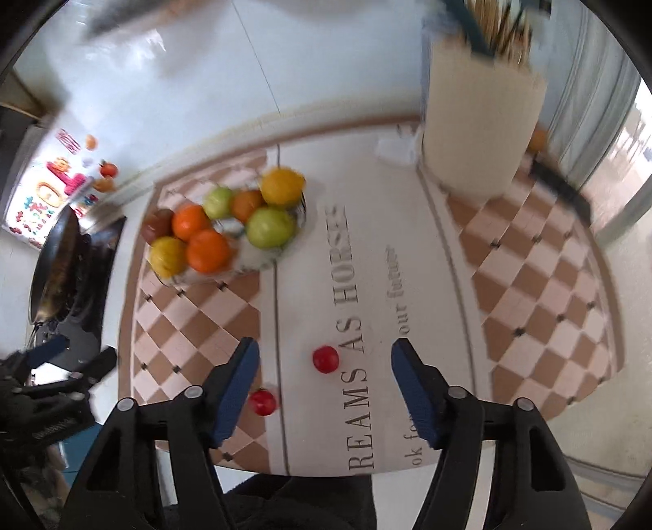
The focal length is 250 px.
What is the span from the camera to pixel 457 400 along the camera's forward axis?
68mm

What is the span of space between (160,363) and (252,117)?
1.522 ft

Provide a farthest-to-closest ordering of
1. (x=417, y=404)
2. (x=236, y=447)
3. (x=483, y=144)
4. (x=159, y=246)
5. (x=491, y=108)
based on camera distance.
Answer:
(x=159, y=246), (x=236, y=447), (x=483, y=144), (x=491, y=108), (x=417, y=404)

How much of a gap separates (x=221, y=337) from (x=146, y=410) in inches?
10.35

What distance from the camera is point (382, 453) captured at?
226 millimetres

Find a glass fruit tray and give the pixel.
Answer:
(261, 261)

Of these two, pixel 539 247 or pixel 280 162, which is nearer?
pixel 539 247

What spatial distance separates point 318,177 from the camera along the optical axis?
1.242 ft

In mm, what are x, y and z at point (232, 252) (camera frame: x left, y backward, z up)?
(132, -348, 36)

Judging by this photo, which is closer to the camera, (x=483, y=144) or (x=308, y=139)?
(x=483, y=144)

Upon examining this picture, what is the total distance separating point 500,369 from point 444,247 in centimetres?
17.1

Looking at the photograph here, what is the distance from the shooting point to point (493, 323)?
0.251 metres

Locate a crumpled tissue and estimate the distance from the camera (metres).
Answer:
(397, 149), 0.359 metres

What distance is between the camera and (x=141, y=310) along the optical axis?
36.0cm

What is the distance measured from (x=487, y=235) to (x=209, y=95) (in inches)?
20.03

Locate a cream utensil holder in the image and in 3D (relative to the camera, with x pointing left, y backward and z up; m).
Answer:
(476,122), at (-0.171, -0.204, 0.173)

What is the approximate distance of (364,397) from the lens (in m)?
0.254

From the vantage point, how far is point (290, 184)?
29.5 centimetres

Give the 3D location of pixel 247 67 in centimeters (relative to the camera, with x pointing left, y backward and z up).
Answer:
(12.7, -29.4, 34.8)

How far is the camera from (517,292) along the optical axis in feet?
0.837
